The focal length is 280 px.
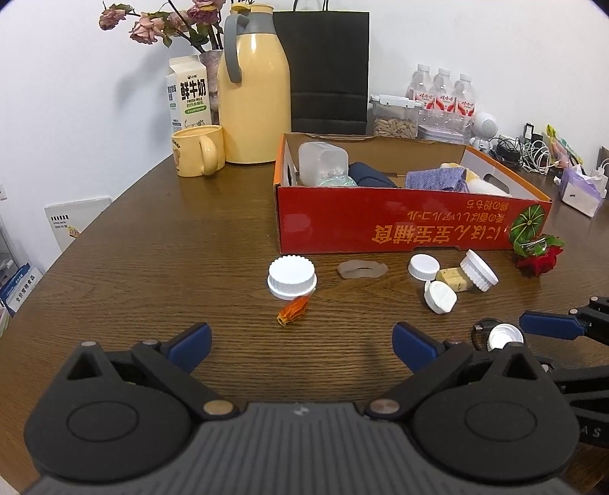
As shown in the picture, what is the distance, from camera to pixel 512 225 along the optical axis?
0.836ft

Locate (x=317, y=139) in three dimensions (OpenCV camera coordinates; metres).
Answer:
(0.023, -0.178, 0.416)

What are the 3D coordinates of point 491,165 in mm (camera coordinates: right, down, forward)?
(295, -139, 357)

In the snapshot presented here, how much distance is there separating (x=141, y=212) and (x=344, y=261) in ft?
0.971

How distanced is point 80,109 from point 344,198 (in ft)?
3.121

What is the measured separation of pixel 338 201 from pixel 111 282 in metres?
0.235

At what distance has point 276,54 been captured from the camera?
413 millimetres

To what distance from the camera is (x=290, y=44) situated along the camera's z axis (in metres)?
0.491

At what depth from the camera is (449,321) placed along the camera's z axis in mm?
200

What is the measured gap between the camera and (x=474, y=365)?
7.6cm

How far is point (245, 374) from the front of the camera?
170 millimetres

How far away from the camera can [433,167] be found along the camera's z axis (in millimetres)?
445

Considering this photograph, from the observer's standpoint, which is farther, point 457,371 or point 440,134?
point 440,134

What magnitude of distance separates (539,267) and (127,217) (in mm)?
520

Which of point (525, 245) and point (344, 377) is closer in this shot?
point (344, 377)

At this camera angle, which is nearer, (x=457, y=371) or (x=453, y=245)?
(x=457, y=371)

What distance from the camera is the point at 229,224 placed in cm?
32.4

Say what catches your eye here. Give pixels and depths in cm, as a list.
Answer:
- round wooden table (152, 248): 28.8 cm
- matching mug (198, 150): 43.0 cm
- black paper bag (329, 68): 51.6 cm
- milk carton (188, 95): 48.8 cm
- yellow thermos jug (252, 88): 42.1 cm
- orange bud (293, 310): 20.2 cm
